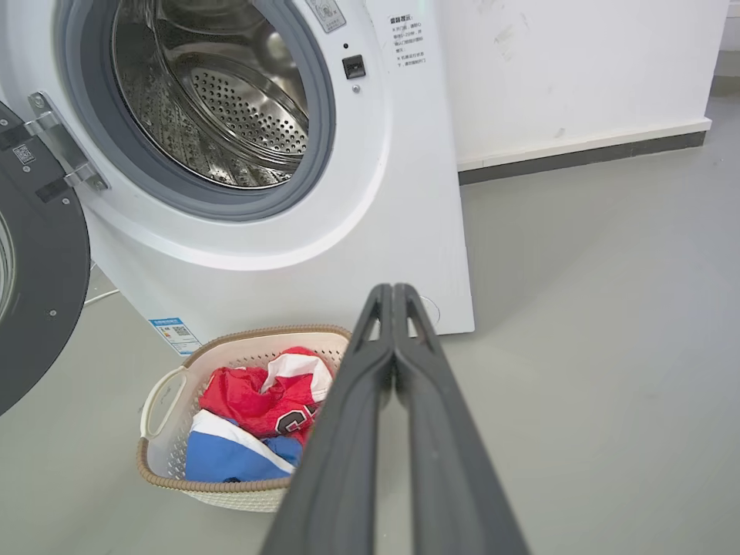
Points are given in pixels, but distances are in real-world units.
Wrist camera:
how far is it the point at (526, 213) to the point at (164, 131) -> 832 millimeters
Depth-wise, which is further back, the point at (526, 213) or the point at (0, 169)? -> the point at (526, 213)
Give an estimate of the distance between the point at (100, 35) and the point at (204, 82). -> 358 millimeters
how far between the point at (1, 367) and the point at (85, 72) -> 385 millimeters
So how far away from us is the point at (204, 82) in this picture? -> 809 millimeters
